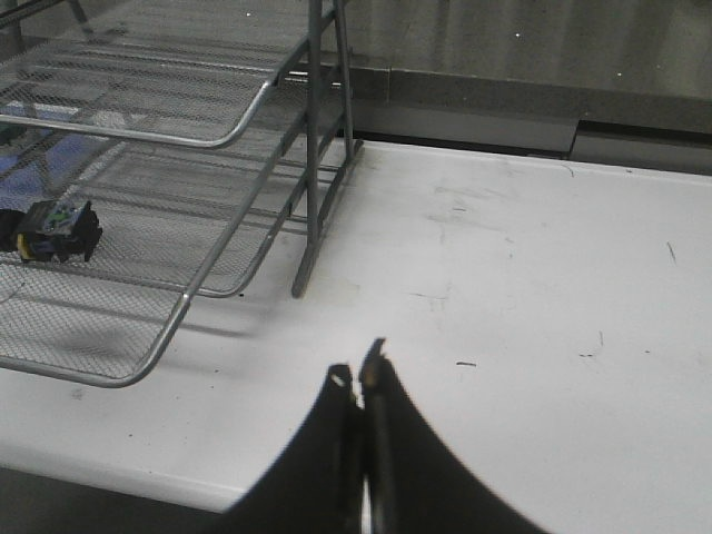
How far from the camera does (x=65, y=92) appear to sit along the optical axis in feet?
1.40

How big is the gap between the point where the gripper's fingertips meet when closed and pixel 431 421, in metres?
0.29

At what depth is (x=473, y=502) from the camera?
6.6 cm

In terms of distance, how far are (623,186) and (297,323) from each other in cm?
41.2

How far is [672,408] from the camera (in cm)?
39.8

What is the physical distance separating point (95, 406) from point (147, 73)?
0.27m

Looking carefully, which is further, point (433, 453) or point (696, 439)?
point (696, 439)

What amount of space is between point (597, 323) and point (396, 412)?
1.391 feet

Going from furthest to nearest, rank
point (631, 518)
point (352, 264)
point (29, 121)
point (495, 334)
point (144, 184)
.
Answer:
point (144, 184) > point (352, 264) > point (495, 334) > point (29, 121) > point (631, 518)

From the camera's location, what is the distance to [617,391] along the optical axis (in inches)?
16.11

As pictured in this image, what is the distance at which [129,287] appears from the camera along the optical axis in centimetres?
48.7

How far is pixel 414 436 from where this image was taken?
83 mm

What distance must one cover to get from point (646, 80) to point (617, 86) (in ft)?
0.14

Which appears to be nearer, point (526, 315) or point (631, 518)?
point (631, 518)

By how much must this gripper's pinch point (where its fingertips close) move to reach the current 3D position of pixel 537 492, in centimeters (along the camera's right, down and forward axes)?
(11.4, 11.8, 23.2)

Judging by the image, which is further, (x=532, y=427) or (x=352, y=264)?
(x=352, y=264)

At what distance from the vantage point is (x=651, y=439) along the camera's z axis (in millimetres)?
378

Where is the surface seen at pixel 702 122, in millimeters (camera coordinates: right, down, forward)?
(379, -142, 598)

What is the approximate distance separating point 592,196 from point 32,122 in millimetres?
537

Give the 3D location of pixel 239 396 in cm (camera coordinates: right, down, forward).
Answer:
(-8.2, 10.4, 40.1)

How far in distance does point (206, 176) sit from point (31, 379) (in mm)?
283

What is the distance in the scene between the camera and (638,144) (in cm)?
63.9

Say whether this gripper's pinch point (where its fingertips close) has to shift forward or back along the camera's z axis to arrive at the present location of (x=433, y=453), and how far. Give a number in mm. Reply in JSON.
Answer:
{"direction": "back", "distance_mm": 38}

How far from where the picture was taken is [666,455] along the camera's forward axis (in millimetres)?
369

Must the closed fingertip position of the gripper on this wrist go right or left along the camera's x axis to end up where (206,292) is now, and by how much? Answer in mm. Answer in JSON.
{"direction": "left", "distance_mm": 116}

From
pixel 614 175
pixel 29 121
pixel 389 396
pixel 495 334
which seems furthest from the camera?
pixel 614 175

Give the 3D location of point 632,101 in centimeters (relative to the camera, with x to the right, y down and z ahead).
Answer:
(30.4, -16.5, 59.9)
